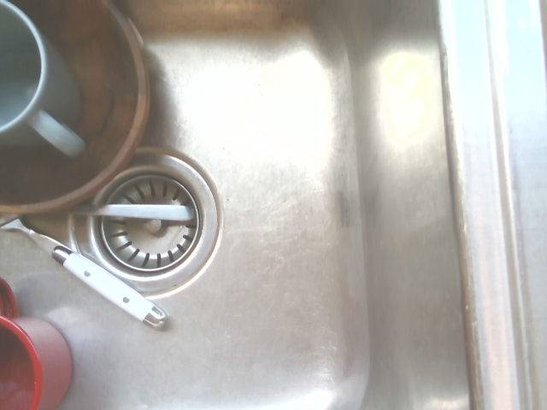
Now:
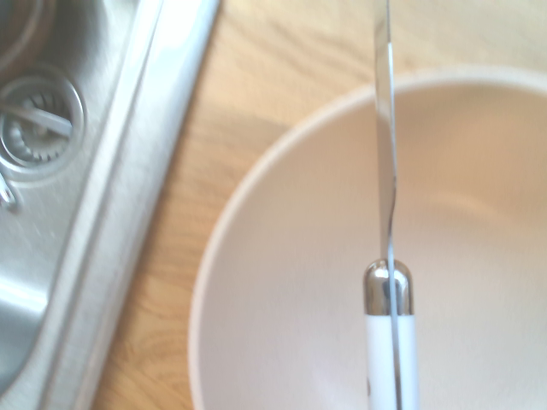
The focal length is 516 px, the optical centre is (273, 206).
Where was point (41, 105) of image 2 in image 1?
[150, 197]
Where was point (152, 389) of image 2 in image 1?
out of view
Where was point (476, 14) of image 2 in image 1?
out of view
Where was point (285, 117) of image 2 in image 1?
out of view
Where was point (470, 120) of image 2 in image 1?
out of view
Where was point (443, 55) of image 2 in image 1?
out of view
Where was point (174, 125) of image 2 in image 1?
out of view
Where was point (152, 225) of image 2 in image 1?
out of view
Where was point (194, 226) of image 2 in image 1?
out of view
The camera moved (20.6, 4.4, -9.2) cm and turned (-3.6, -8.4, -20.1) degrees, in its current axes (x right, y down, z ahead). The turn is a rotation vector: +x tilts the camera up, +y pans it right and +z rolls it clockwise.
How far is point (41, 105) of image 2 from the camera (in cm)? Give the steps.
Same point in image 1: (150, 197)
Lens distortion: small
With the camera's turn undone = (150, 197) rotated by (3.6, 8.4, 20.1) degrees = (242, 138)
Shift in x = 242 - 41 = 201 px
Pixels from centre = 242 - 273 = -31 px
Depth = (focal length · move right - pixels from centre · move ahead) / shift = (516 · 20.6 - (-31) · (-9.2)) / 201 = (10629.6 - 285.2) / 201 = 10344.4 / 201 = 51.5 cm
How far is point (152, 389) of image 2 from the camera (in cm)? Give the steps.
Same point in image 1: out of view, so can't triangulate
Depth by eye ≈ 27.9 cm
